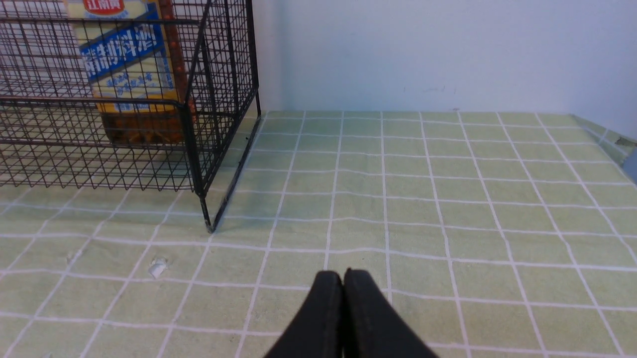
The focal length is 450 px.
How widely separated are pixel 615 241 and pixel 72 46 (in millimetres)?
616

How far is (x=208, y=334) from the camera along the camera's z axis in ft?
0.977

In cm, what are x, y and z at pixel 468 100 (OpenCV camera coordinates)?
(18.1, -11.2, 58.3)

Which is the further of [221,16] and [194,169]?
[221,16]

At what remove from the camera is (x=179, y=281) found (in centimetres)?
33.8

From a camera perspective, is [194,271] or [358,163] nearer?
[194,271]

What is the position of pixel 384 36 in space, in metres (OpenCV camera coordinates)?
(0.067, -0.180, 0.537)

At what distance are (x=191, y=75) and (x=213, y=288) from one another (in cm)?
15.4

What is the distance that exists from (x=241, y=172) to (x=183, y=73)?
0.110 metres

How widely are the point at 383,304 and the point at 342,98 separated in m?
0.510

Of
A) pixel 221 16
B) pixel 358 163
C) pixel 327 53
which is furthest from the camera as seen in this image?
pixel 327 53

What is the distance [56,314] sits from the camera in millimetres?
311

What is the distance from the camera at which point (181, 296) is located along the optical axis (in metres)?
0.326

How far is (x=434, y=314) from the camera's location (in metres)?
0.314

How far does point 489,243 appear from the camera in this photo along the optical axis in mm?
376

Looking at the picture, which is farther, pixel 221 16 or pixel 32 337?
pixel 221 16

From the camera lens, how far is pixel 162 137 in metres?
0.453

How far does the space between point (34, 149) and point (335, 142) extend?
33.2cm

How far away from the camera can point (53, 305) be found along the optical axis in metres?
0.319

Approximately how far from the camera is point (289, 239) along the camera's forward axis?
1.240ft

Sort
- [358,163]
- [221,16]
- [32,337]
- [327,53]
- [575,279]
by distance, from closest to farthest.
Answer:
[32,337]
[575,279]
[221,16]
[358,163]
[327,53]

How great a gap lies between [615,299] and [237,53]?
41.0 cm

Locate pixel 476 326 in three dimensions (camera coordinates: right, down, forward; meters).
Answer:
(0.100, 0.094, 0.305)
